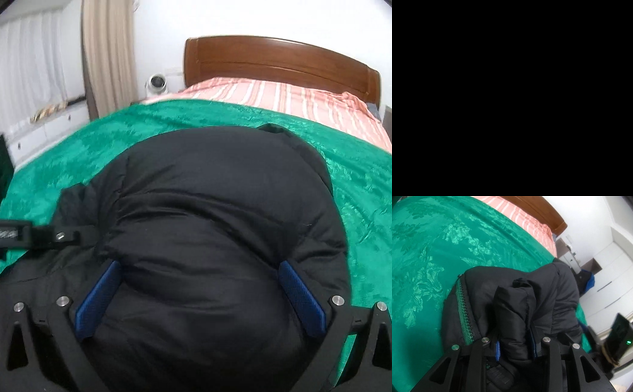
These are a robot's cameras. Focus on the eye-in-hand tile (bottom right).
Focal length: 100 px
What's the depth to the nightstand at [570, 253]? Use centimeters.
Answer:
The distance between the lens and the nightstand at [570, 253] is 145.2 centimeters.
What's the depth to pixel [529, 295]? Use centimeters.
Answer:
The distance between the lens and pixel [529, 295] is 9.8 centimeters.
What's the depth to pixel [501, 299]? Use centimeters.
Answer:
The distance between the lens and pixel [501, 299] is 8.8 centimeters.
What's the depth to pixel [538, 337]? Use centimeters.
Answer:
The distance between the lens and pixel [538, 337] is 7.8 centimeters.
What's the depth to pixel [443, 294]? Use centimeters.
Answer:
The distance between the lens and pixel [443, 294] is 13.0 centimeters.
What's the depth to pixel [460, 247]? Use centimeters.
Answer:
The distance between the lens and pixel [460, 247] is 19.8 centimeters.
